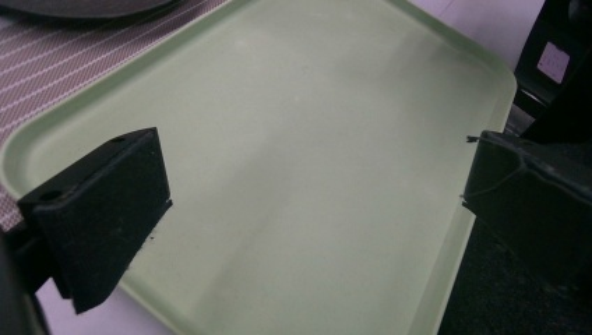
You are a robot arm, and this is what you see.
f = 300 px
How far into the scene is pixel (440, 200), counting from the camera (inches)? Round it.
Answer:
Around 9 in
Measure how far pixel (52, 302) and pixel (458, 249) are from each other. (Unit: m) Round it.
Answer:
Around 0.24 m
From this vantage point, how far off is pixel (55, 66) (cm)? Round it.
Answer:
Around 21 cm
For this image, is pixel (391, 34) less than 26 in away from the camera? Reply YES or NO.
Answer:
YES
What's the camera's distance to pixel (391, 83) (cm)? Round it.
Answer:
Around 29 cm
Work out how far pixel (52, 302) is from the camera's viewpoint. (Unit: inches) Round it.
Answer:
Around 6 in
